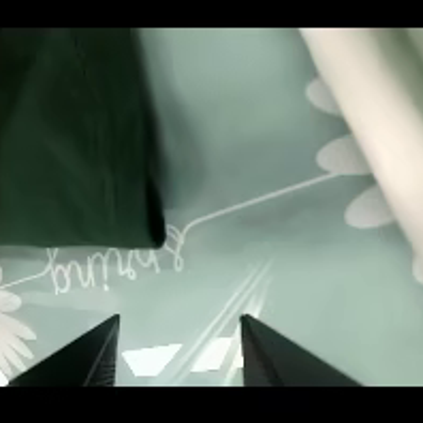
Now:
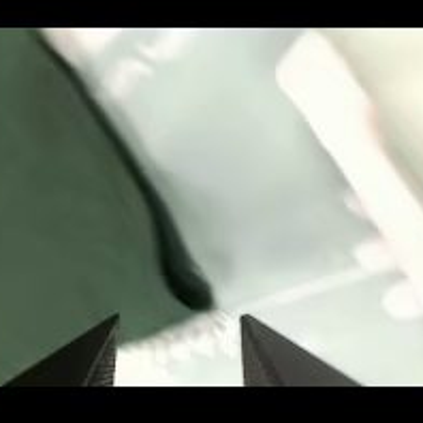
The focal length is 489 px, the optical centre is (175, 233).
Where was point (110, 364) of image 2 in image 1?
on the gripper
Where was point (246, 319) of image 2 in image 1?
on the gripper
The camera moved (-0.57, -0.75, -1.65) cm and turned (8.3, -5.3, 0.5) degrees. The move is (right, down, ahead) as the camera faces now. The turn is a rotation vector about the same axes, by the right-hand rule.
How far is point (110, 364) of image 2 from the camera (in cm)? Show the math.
In image 1: it moves with the camera, so can't triangulate
Depth ≈ 17.7 cm
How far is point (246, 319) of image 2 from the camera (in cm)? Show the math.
In image 1: it moves with the camera, so can't triangulate
Depth ≈ 18.9 cm
